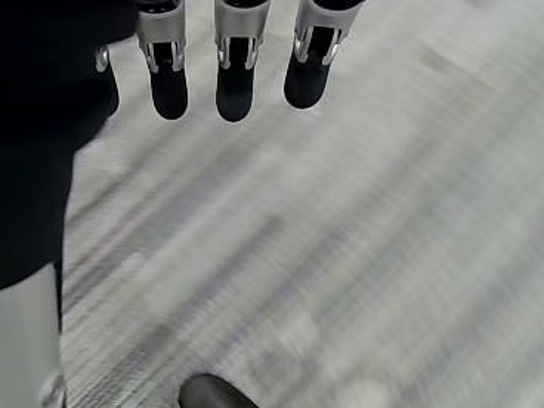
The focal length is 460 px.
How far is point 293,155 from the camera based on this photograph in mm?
641

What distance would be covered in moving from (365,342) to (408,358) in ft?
0.165

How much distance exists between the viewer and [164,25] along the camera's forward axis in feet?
0.442

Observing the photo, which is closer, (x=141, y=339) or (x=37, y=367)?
(x=37, y=367)

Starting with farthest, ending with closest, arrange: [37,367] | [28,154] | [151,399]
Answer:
[151,399] > [37,367] > [28,154]

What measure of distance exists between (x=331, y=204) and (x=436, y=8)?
1.093 feet

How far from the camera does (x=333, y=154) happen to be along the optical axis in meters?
0.646

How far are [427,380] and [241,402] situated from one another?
0.216 m

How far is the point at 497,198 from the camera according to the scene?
64.6 cm

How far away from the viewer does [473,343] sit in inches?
23.12

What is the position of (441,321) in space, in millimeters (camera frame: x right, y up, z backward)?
(196, -140, -591)

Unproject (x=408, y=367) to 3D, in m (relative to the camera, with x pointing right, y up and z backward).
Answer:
(0.156, -0.191, -0.572)

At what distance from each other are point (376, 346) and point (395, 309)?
0.051 metres

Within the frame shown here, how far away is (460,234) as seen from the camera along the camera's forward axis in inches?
24.70

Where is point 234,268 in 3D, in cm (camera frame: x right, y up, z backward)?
(-4.8, -8.2, -58.8)

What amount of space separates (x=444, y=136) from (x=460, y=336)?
255 millimetres

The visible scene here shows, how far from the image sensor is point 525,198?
0.648 meters

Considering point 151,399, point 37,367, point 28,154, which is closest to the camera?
point 28,154

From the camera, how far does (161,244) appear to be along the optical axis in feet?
1.936

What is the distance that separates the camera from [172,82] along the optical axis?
16.8cm

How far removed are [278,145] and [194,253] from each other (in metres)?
0.186

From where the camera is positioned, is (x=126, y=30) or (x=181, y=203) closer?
(x=126, y=30)

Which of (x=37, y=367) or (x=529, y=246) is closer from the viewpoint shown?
(x=37, y=367)
